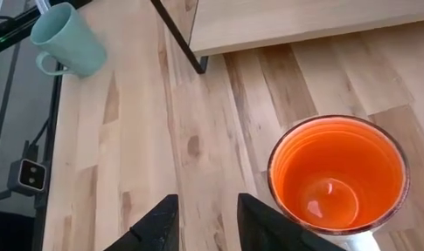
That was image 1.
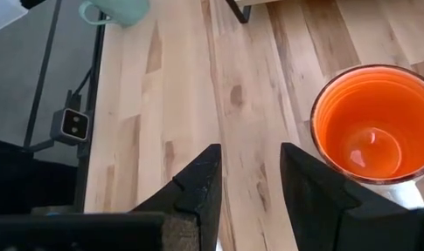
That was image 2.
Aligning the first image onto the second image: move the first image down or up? Up
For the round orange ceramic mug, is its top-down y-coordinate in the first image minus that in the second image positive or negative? Positive
